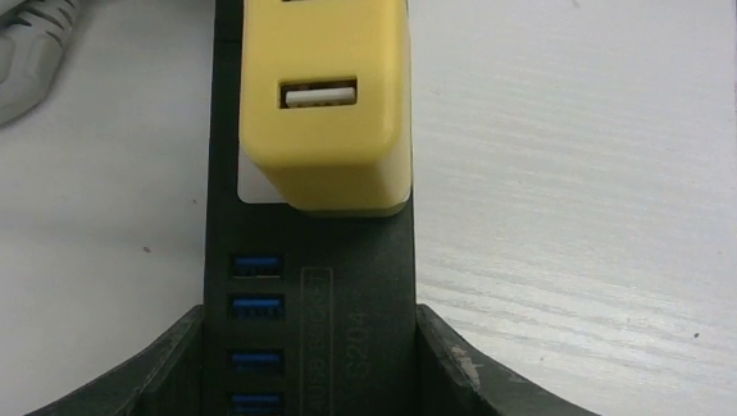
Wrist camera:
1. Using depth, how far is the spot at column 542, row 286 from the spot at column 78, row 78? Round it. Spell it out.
Sixteen centimetres.
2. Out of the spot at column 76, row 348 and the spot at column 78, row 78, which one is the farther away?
The spot at column 78, row 78.
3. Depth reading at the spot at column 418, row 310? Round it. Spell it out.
Fourteen centimetres.
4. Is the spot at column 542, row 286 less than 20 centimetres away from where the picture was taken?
Yes.
